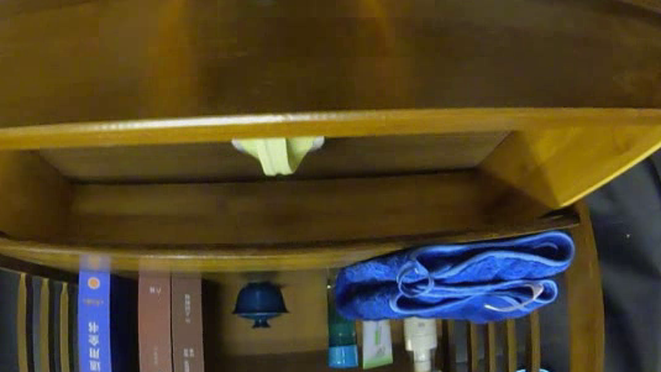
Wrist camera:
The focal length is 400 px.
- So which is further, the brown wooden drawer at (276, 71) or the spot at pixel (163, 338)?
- The spot at pixel (163, 338).
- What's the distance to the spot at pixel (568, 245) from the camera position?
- 304 mm.
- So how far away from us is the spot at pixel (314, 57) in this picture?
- 114 mm.
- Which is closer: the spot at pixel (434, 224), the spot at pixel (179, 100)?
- The spot at pixel (179, 100).
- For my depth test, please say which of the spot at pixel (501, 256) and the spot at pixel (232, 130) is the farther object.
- The spot at pixel (501, 256).
